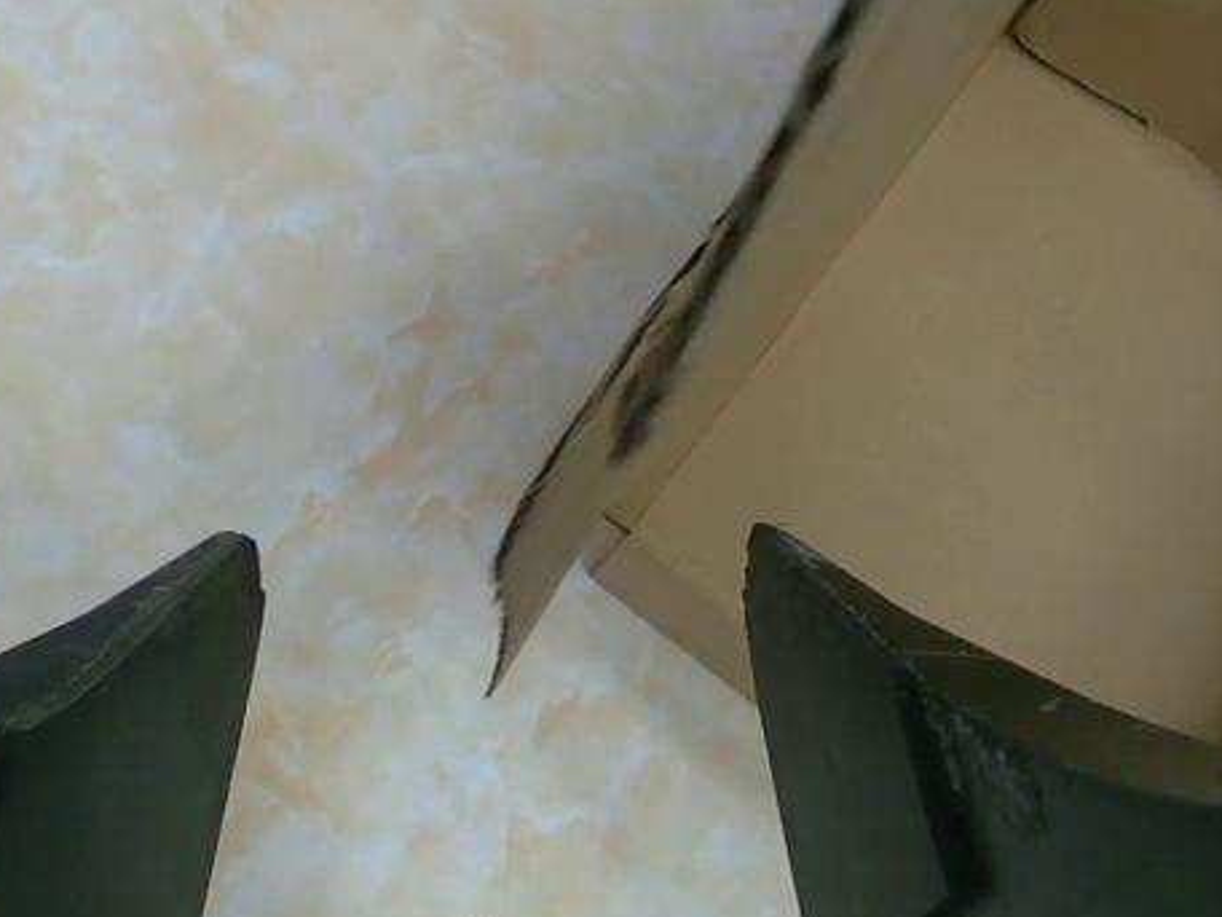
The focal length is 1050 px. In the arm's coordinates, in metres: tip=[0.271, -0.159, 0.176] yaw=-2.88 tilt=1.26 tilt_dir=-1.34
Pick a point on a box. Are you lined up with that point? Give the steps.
Box: pixel (1008, 347)
Going straight down, the gripper lands at: (459, 704)
Error right in the picture ≈ 0.180 m
Error up in the picture ≈ 0.115 m
Picture right, in the arm's axes = (cos(yaw), sin(yaw)) = (cos(-2.88), sin(-2.88)) = (-0.966, -0.259)
Picture up, in the arm's axes = (-sin(yaw), cos(yaw)) = (0.259, -0.966)
Move = error right × picture right + error up × picture up = 0.180 × (-0.966, -0.259) + 0.115 × (0.259, -0.966) = (-0.144, -0.158) m
New position = tip + move = (0.271, -0.159) + (-0.144, -0.158) = (0.127, -0.317) m
Length of the move = √((-0.144)² + (-0.158)²) = 0.214 m
Lined up (within 0.02 m)? 0.214 ≥ 0.02, so no
